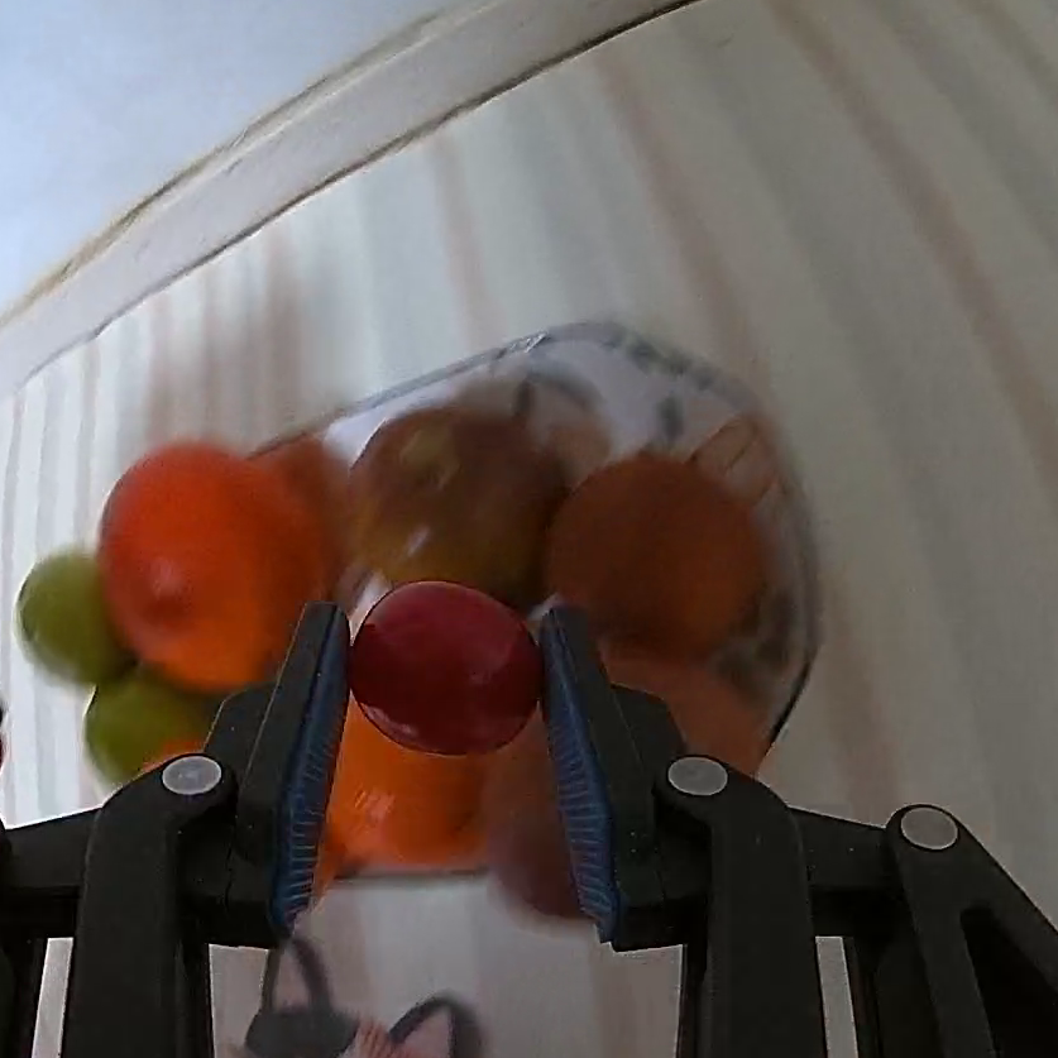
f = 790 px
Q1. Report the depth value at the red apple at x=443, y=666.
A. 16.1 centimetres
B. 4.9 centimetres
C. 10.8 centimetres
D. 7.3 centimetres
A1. C

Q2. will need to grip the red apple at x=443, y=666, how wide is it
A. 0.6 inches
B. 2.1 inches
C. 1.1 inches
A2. C

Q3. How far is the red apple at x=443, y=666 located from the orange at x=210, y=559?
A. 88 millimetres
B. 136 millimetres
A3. B

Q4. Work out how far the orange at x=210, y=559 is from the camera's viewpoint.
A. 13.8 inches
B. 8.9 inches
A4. B

